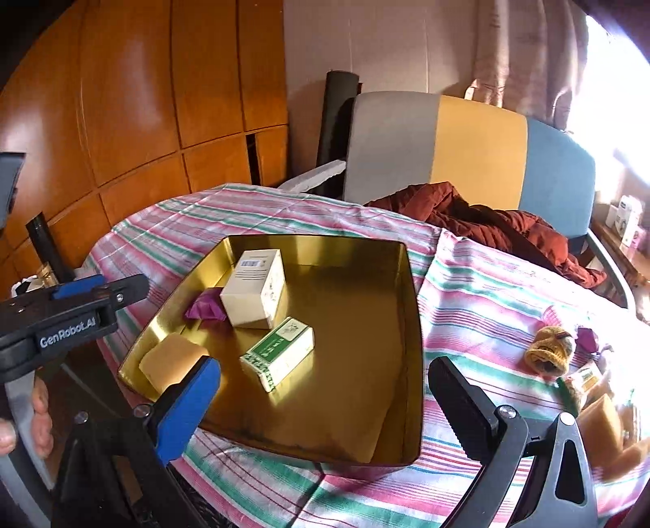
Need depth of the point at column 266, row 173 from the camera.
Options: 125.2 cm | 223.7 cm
125.2 cm
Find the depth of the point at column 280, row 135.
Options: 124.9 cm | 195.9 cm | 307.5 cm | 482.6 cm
124.9 cm
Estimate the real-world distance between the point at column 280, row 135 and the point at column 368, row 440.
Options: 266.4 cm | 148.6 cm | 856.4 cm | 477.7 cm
148.6 cm
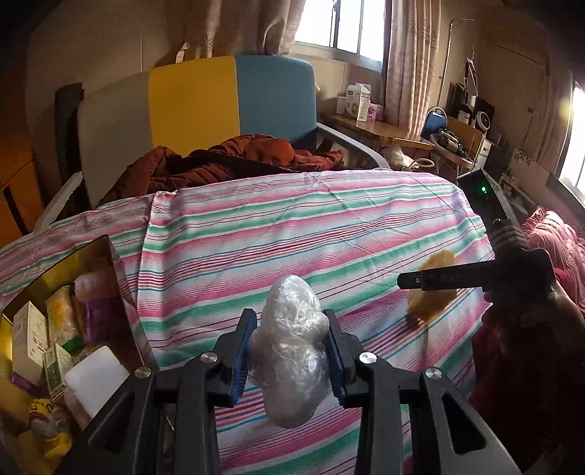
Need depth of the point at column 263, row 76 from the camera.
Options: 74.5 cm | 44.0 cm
74.5 cm
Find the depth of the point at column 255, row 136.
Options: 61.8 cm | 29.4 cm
61.8 cm
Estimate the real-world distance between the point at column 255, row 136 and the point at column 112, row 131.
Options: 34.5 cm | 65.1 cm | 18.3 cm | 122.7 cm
65.1 cm
